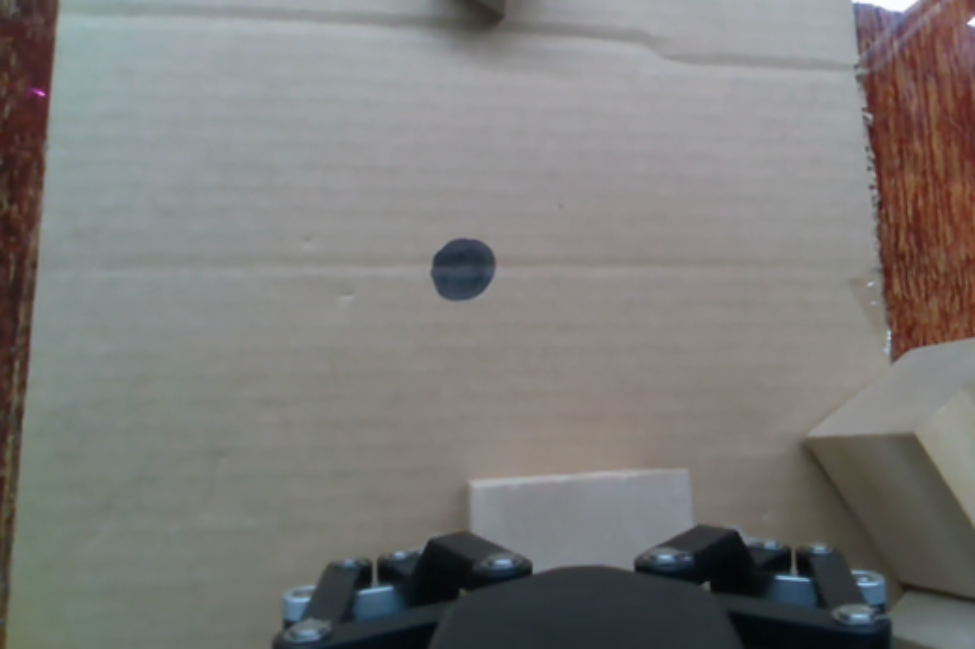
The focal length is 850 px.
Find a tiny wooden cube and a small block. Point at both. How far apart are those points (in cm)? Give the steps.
Tiny wooden cube: at (970, 460), depth ~ 24.5 cm
Small block: at (585, 518), depth ~ 22.5 cm
Difference in the image plane ~ 11.1 cm
Depth difference = 24.5 - 22.5 = 2.0 cm
Straight-line distance = sqrt(difference in the image plane**2 + depth difference**2) = sqrt(11.1**2 + 2.0**2) = 11.3 cm
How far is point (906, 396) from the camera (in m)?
0.273
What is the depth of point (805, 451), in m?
0.299
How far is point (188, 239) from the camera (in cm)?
27.7
